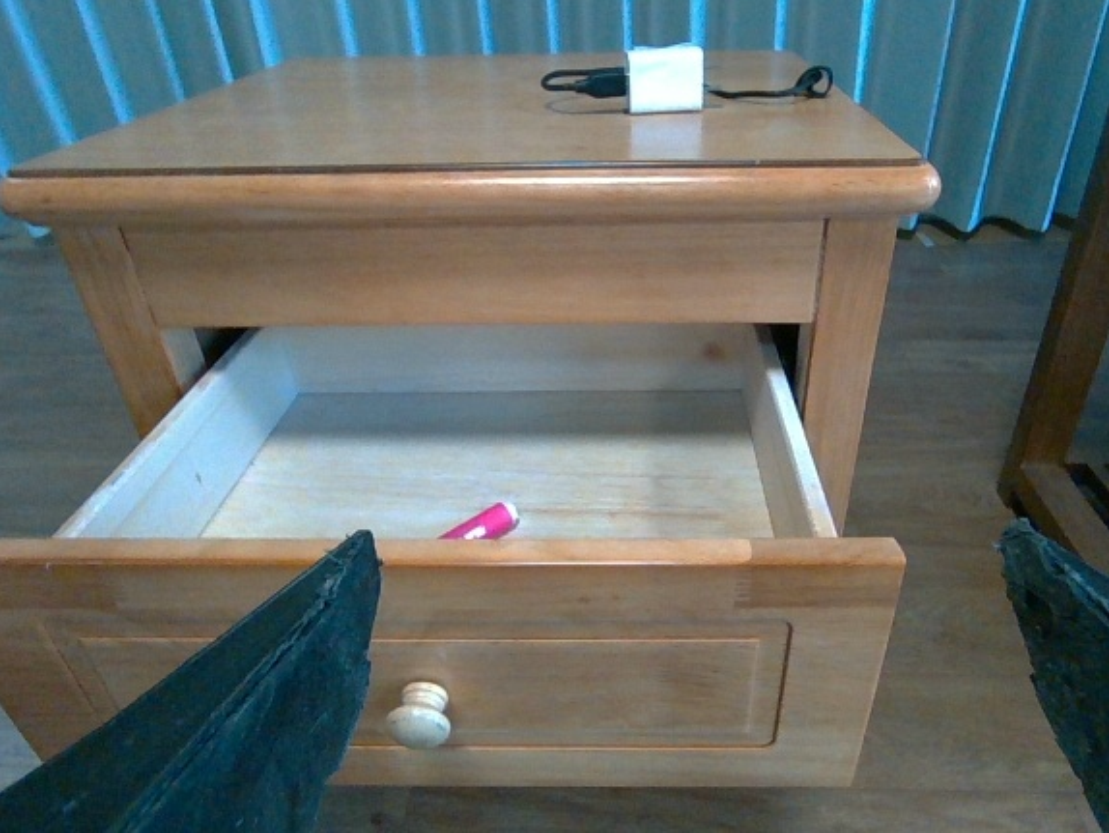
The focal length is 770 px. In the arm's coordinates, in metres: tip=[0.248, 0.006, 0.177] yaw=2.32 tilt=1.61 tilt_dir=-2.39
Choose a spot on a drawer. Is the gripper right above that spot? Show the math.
Drawer: at (576, 660)
Where the gripper would land: below the image
Gap right in the image ≈ -0.030 m
Gap up in the image ≈ 0.135 m
Image right, in the arm's axes = (cos(yaw), sin(yaw)) = (cos(2.32), sin(2.32)) = (-0.681, 0.732)
Image up, in the arm's axes = (-sin(yaw), cos(yaw)) = (-0.732, -0.681)
Move = gap right × image right + gap up × image up = -0.030 × (-0.681, 0.732) + 0.135 × (-0.732, -0.681) = (-0.078, -0.114) m
New position = tip + move = (0.248, 0.006) + (-0.078, -0.114) = (0.170, -0.108) m
Length of the move = √((-0.078)² + (-0.114)²) = 0.138 m
Lined up (within 0.02 m)? 0.138 ≥ 0.02, so no
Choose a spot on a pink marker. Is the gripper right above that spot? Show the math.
Pink marker: at (483, 524)
Where the gripper would land: below the image
Gap right in the image ≈ -0.089 m
Gap up in the image ≈ 0.255 m
Image right, in the arm's axes = (cos(yaw), sin(yaw)) = (cos(2.32), sin(2.32)) = (-0.681, 0.732)
Image up, in the arm's axes = (-sin(yaw), cos(yaw)) = (-0.732, -0.681)
Move = gap right × image right + gap up × image up = -0.089 × (-0.681, 0.732) + 0.255 × (-0.732, -0.681) = (-0.126, -0.239) m
New position = tip + move = (0.248, 0.006) + (-0.126, -0.239) = (0.122, -0.233) m
Length of the move = √((-0.126)² + (-0.239)²) = 0.270 m
Lined up (within 0.02 m)? 0.270 ≥ 0.02, so no
